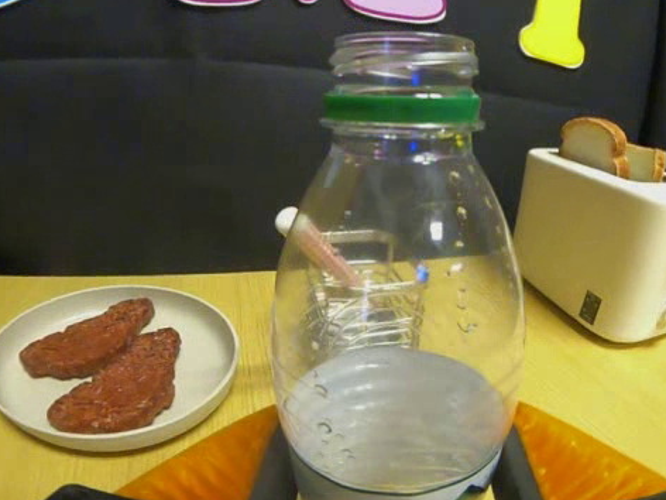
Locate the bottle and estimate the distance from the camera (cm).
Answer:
(395, 314), 8.7 cm

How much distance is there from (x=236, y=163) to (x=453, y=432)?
1.521ft

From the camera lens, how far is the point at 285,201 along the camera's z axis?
1.784 feet

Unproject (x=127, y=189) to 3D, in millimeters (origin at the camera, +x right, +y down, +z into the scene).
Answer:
(-229, -71, 473)

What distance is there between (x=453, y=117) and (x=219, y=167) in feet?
1.483

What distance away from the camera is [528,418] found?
11.9cm

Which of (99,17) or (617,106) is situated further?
(617,106)

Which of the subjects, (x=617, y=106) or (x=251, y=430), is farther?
(x=617, y=106)

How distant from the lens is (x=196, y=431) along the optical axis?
0.894 ft

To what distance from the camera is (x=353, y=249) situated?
8.8 cm

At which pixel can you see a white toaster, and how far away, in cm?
(615, 242), 34.4 cm

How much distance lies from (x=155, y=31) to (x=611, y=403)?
582 mm

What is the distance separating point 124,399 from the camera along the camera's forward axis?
0.280m

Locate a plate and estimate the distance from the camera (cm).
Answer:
(196,373), 32.6 cm

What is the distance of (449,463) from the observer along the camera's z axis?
0.092m

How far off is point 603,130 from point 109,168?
0.511 metres

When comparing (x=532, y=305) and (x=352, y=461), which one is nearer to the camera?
(x=352, y=461)

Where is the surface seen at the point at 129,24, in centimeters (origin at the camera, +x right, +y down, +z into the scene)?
(-22.9, -26.4, 40.3)

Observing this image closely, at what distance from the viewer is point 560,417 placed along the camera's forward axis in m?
0.282

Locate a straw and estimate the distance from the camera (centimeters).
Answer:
(319, 249), 9.1 centimeters

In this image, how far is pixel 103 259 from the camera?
492 millimetres
